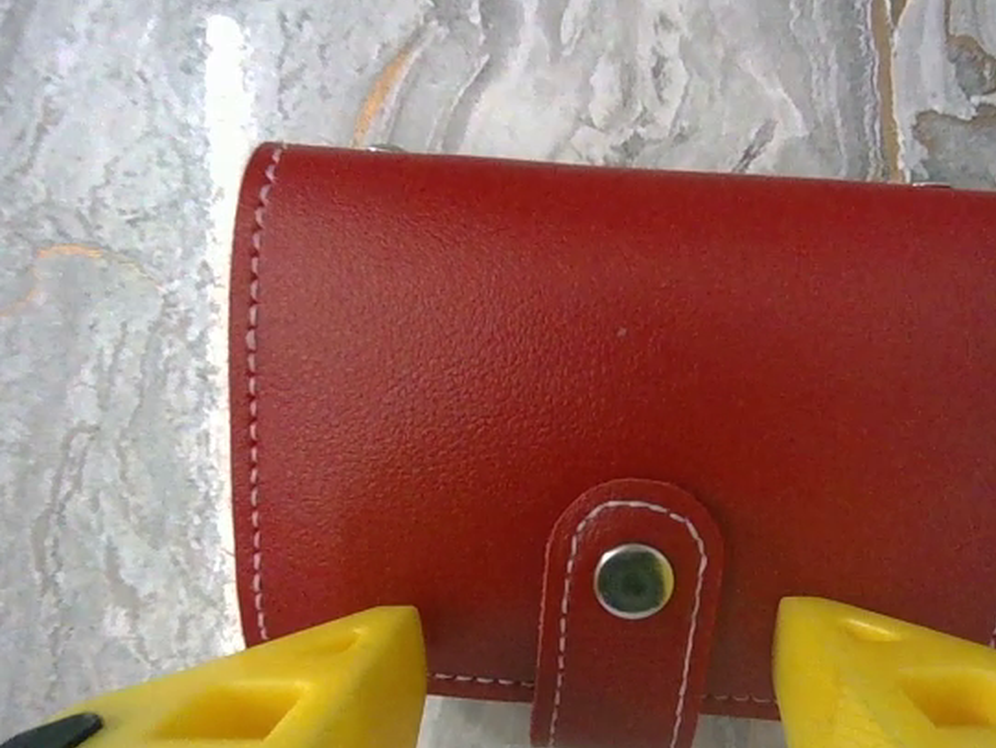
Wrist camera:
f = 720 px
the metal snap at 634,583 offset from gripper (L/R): Right by 0.4 centimeters.
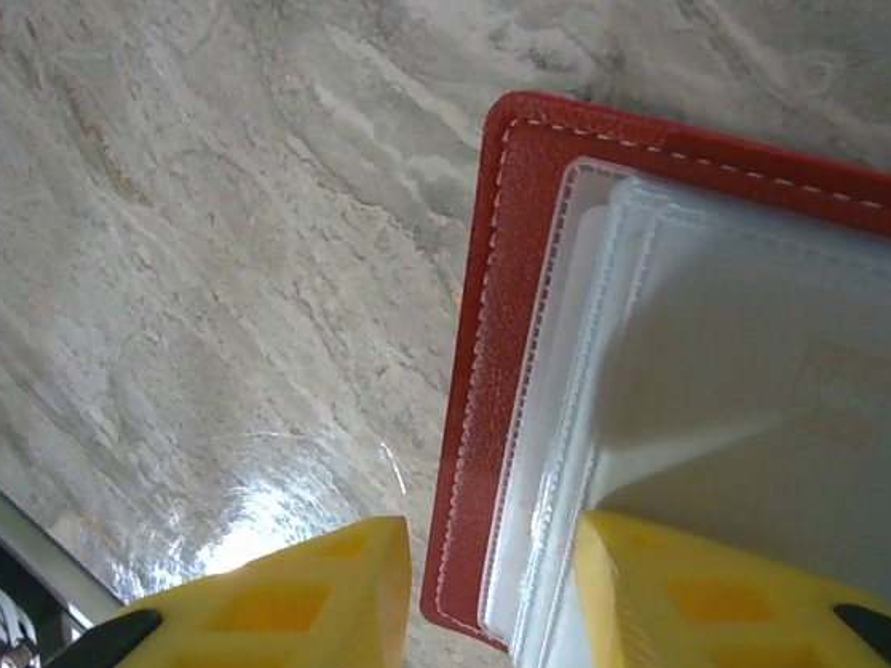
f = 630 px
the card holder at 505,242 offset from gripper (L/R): Right by 0.1 centimeters.
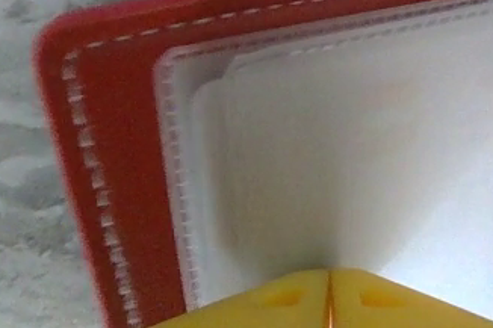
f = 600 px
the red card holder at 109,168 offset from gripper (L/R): Left by 2.8 centimeters.
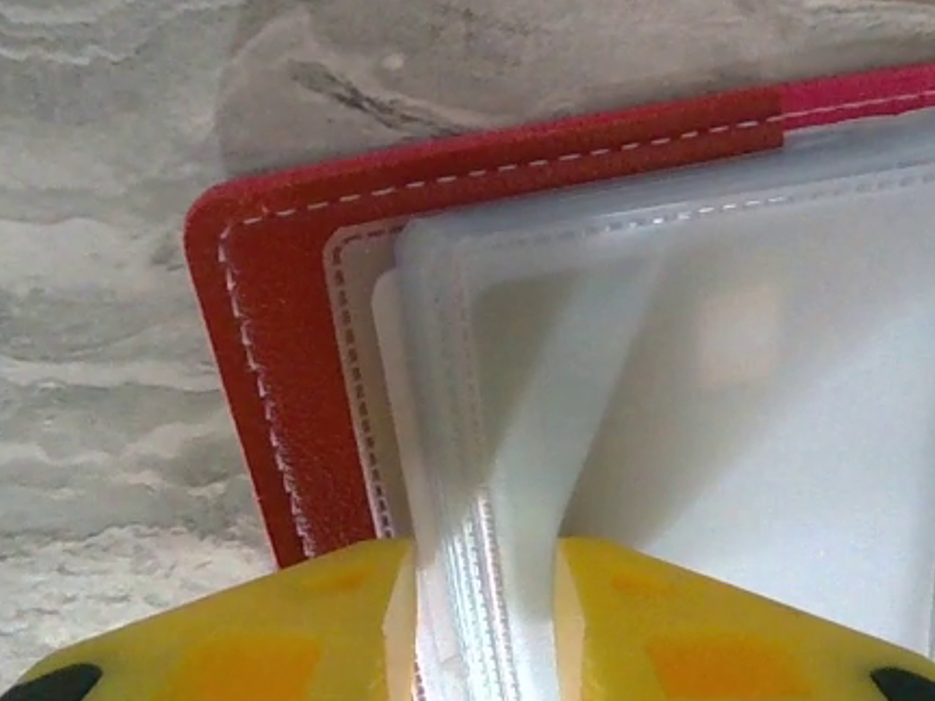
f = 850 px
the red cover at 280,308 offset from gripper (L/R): Left by 2.0 centimeters.
